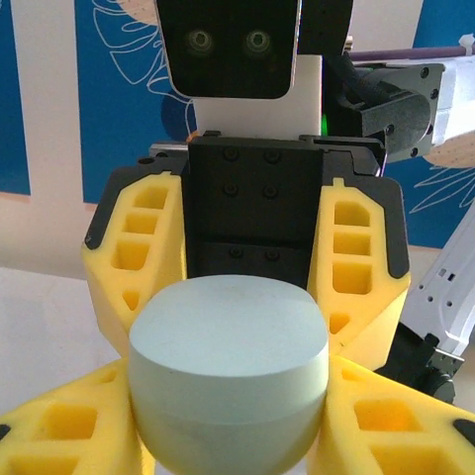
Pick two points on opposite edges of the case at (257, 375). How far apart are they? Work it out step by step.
True size ≈ 3.7 cm
Endpoints: (129, 375), (328, 375)
Size in pixels = 328 − 129 = 199 px
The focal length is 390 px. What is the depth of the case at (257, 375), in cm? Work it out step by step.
Distance = focal length × true size ÷ size in pixels = 390 × 3.7 ÷ 199 = 7.3 cm
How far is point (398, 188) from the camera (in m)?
0.126
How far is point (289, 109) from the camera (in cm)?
15.3
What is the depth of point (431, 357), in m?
0.374
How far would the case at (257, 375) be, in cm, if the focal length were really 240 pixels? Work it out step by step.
Distance = focal length × true size ÷ size in pixels = 240 × 3.7 ÷ 199 = 4.5 cm
